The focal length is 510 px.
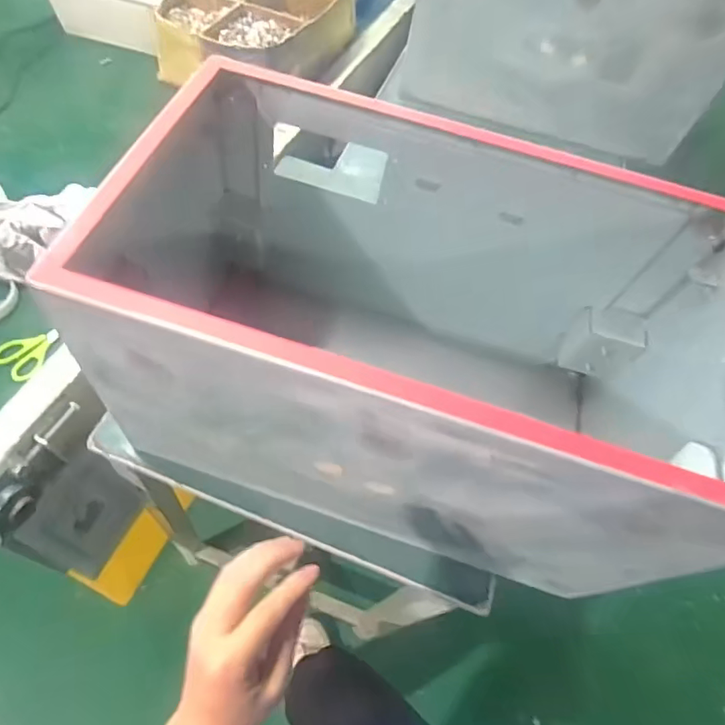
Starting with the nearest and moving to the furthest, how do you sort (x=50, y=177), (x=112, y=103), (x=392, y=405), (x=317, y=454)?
(x=392, y=405) → (x=317, y=454) → (x=50, y=177) → (x=112, y=103)

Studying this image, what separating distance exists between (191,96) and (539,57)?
2.322 feet

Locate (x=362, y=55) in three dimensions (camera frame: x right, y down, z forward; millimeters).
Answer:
(-4, -656, 1094)

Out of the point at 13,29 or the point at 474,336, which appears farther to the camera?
the point at 13,29

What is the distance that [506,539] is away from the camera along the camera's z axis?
0.487 m

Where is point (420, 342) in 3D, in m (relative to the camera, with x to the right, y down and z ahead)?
(0.081, -0.029, 0.749)

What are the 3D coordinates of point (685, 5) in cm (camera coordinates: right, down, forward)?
(49.3, -55.0, 82.5)

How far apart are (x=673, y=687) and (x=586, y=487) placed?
4.161 ft

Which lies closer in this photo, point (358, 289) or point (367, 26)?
point (358, 289)

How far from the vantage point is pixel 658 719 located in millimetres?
1236

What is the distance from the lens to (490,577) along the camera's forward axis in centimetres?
58.2

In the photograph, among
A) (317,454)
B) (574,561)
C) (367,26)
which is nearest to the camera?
(317,454)

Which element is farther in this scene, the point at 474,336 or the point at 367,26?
the point at 367,26

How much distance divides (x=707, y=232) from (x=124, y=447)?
652 mm

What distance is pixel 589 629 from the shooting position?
1.310 metres

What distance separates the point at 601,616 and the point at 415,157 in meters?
1.278

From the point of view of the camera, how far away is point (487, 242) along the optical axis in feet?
1.984

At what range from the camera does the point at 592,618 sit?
1317 mm

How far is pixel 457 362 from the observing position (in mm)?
761

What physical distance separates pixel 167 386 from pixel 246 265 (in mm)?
309

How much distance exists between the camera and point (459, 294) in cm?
68.0

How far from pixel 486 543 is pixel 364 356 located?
324 mm

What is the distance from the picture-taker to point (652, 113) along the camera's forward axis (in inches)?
36.48
